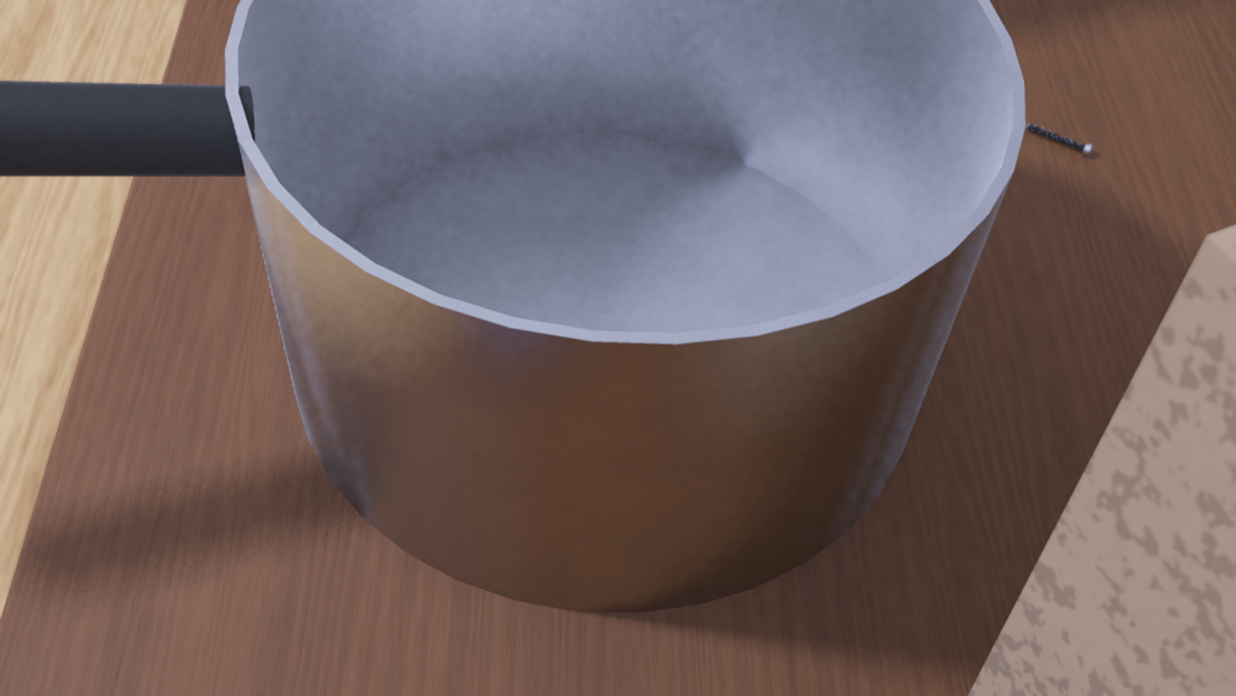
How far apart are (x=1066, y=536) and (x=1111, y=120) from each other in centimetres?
35.2

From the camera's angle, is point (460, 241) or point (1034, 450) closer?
point (1034, 450)

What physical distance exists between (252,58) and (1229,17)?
408mm

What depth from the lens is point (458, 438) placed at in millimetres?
335

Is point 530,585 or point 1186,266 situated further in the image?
point 1186,266

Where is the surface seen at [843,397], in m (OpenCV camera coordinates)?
(0.053, 0.012, 0.334)

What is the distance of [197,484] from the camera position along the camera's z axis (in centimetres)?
40.4

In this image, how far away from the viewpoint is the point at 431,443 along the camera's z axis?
1.122 ft

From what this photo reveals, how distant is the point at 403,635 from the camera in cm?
37.7

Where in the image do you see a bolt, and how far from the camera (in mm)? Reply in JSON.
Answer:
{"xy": [1060, 139], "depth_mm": 518}

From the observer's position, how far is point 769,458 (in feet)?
1.115

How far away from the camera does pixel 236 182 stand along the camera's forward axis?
19.08 inches

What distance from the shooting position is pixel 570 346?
29.7 centimetres

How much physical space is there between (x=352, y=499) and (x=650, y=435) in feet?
0.376

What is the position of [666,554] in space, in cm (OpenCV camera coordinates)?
(1.2, 5.3, 36.3)

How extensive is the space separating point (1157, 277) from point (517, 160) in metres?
0.221

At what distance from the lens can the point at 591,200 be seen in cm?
48.2

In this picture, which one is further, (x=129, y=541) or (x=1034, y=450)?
(x=1034, y=450)
